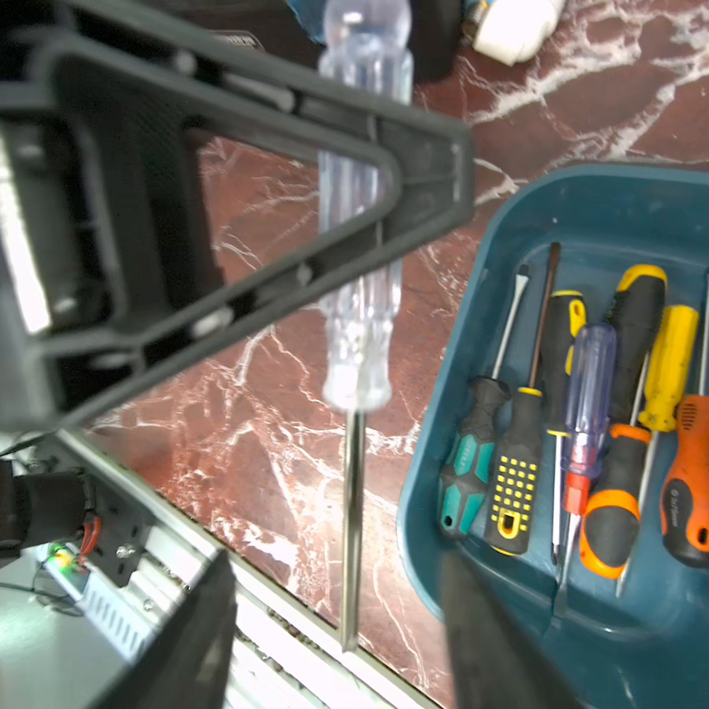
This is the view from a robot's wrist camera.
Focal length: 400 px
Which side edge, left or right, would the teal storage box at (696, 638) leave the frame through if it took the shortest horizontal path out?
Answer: right
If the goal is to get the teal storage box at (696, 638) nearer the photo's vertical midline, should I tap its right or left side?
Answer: right
